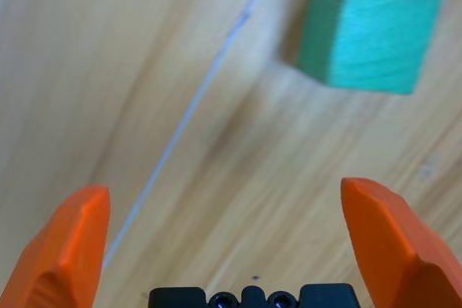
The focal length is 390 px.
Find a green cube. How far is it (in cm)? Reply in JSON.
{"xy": [367, 32], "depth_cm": 15.6}
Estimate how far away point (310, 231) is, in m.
0.241
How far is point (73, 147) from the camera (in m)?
0.206
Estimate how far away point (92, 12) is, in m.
0.181
